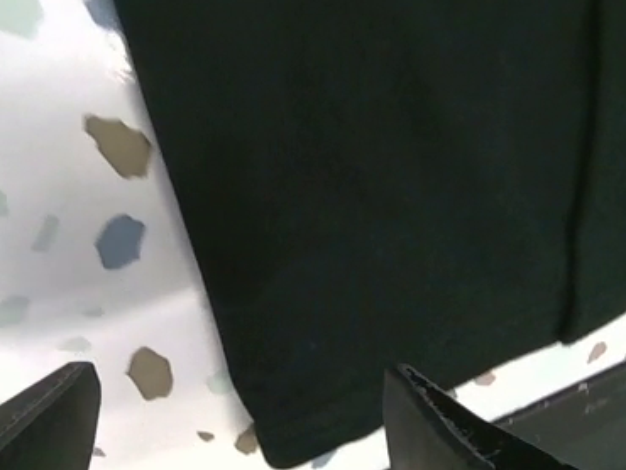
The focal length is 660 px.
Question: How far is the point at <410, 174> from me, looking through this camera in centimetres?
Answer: Maybe 18.9 centimeters.

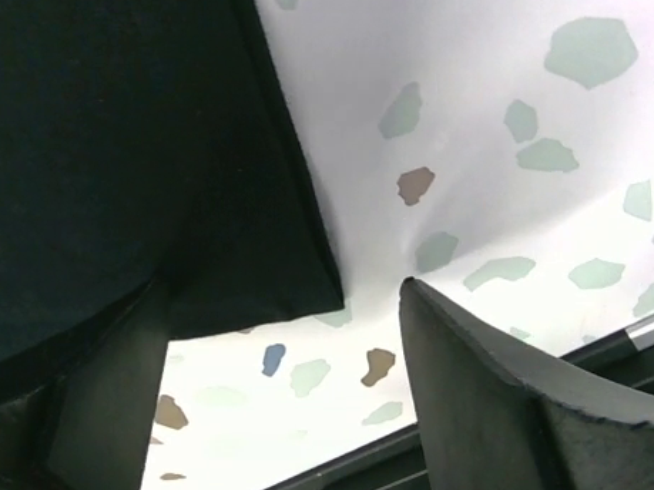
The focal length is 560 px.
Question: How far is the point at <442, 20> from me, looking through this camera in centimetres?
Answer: Maybe 11.3 centimeters.

